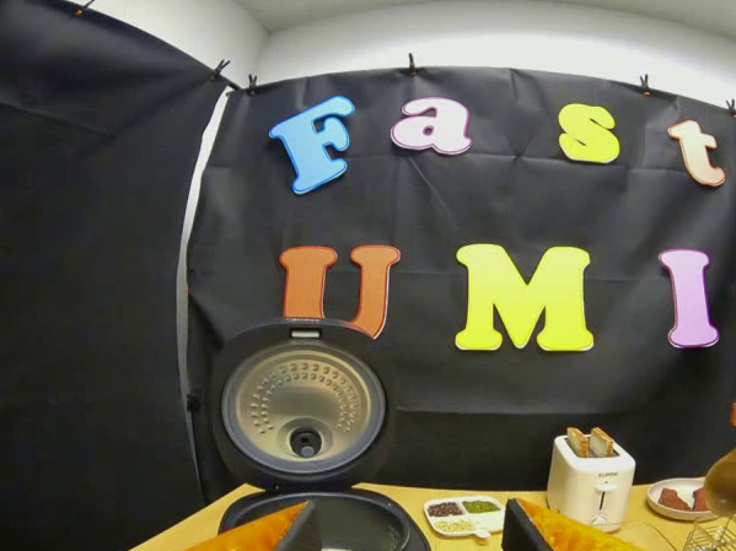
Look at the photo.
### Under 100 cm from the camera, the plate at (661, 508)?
yes

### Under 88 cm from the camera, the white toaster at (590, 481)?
yes

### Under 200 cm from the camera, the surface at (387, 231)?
yes

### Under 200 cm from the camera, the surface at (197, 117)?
yes

